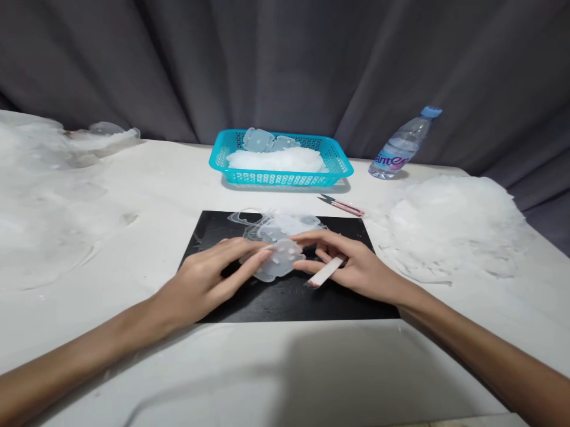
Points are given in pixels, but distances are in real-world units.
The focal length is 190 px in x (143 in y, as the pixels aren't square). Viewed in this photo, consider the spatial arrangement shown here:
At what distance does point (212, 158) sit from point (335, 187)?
270mm

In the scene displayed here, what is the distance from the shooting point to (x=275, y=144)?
18.68 inches

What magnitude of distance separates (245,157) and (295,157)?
0.114 metres

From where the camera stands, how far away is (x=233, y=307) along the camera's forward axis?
0.237 m

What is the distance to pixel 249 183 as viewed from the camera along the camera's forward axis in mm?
396

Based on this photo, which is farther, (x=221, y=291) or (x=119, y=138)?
(x=119, y=138)

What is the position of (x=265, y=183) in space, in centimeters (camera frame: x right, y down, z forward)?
(-4.1, -8.2, 39.5)

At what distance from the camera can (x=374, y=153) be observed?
1.736ft

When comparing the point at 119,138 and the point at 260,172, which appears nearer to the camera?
the point at 260,172

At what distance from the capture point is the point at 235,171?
355 millimetres

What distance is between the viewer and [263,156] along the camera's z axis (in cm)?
42.8

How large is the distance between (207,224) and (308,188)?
0.744ft

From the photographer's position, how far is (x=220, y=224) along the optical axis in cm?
32.1

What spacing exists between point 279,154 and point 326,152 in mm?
133

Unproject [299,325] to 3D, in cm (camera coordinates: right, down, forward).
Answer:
(1.6, 16.6, 21.4)

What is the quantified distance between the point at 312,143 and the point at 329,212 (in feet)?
0.887

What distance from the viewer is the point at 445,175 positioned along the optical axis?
1.123ft

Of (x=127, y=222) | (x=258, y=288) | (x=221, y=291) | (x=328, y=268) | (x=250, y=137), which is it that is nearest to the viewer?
(x=221, y=291)

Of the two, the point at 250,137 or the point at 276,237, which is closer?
the point at 276,237

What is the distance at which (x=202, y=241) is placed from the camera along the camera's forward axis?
0.959ft

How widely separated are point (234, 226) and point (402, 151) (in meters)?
0.419

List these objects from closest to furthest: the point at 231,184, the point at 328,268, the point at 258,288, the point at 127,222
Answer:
the point at 328,268, the point at 258,288, the point at 127,222, the point at 231,184

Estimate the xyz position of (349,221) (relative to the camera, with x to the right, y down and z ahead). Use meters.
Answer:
(0.124, 0.021, 0.363)
